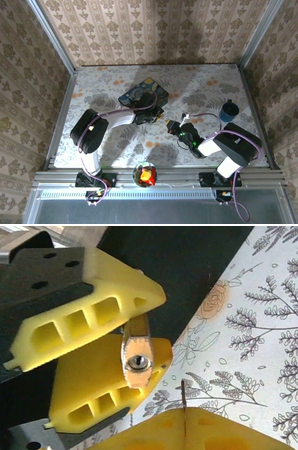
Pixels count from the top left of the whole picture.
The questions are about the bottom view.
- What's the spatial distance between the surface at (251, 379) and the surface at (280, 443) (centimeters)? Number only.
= 8.6
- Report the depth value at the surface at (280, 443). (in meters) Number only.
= 0.068
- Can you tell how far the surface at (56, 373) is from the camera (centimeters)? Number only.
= 14.4
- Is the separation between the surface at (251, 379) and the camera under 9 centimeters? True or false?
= False.
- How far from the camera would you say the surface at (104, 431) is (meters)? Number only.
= 0.275
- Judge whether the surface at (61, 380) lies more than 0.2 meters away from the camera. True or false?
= False.
